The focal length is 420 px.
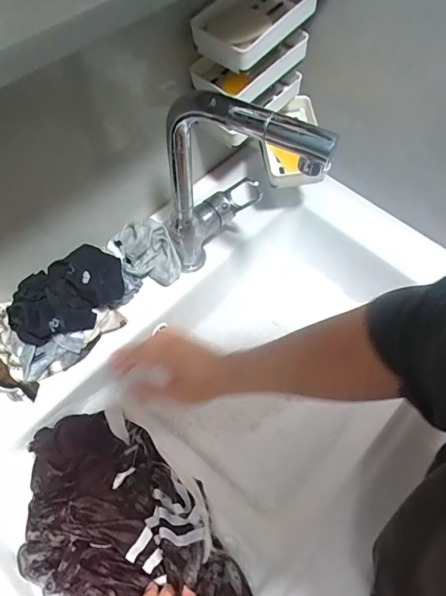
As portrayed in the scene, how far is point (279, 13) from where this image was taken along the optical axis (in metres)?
0.439

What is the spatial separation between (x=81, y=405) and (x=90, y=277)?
0.548 feet

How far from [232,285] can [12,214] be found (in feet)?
1.001

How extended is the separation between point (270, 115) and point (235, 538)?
40.1 cm

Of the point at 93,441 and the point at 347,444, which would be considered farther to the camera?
the point at 347,444

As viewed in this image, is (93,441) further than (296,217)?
No

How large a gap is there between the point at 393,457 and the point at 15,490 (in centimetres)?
41.8

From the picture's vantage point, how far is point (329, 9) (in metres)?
0.437

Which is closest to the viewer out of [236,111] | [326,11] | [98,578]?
[236,111]

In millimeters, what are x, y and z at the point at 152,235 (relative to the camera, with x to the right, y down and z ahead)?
(-88, -77, 515)

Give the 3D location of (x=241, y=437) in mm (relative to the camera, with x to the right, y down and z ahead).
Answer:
(25, 189, 563)

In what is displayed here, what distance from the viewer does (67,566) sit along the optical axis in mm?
393

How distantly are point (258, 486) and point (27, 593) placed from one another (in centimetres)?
26.9

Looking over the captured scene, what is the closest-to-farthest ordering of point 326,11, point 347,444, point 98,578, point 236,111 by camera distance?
point 236,111, point 98,578, point 326,11, point 347,444

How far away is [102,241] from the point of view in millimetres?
524

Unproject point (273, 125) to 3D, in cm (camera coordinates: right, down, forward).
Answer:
(3.9, -13.3, 32.1)

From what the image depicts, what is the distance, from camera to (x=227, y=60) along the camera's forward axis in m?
0.411

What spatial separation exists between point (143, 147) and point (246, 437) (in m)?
0.424

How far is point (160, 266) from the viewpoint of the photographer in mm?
537

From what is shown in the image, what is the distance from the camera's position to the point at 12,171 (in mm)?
478

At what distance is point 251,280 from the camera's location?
63.6cm

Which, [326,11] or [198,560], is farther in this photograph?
[326,11]

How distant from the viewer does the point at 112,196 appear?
0.501m
